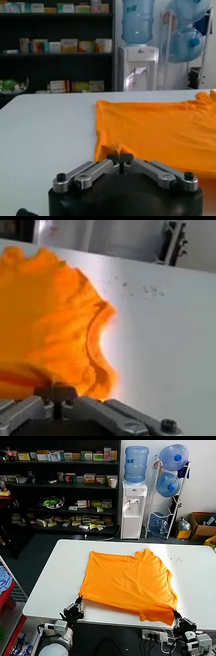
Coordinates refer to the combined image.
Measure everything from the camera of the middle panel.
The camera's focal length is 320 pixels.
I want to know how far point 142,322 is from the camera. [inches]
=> The depth is 20.1 in.
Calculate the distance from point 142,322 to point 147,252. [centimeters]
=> That's roughly 159.8 cm.
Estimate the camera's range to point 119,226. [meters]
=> Maybe 1.947 m.
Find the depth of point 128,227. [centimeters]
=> Somewhere near 195.5 cm.
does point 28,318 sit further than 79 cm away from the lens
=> Nope.
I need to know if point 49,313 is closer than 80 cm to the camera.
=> Yep.
